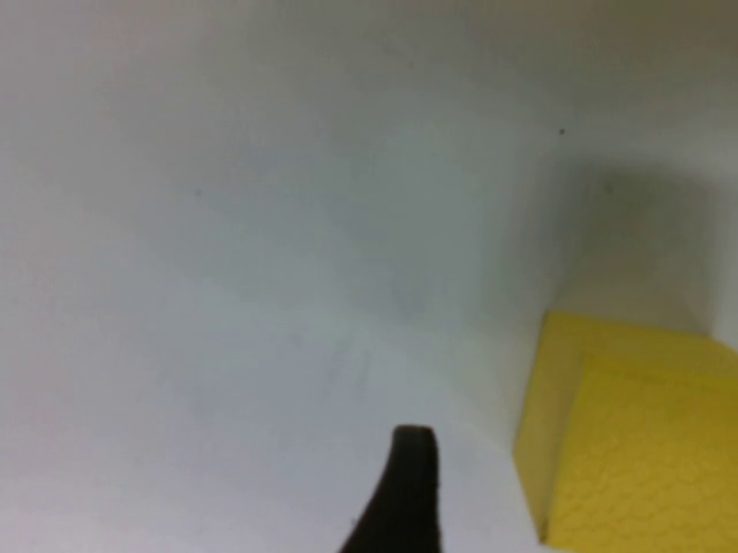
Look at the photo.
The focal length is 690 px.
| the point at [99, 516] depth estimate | 17.1 centimeters |
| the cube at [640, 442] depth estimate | 12.2 centimeters |
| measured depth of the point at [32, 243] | 16.0 centimeters |
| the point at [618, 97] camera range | 14.8 centimeters |
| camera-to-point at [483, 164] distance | 15.2 centimeters |
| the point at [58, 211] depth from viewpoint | 15.8 centimeters |
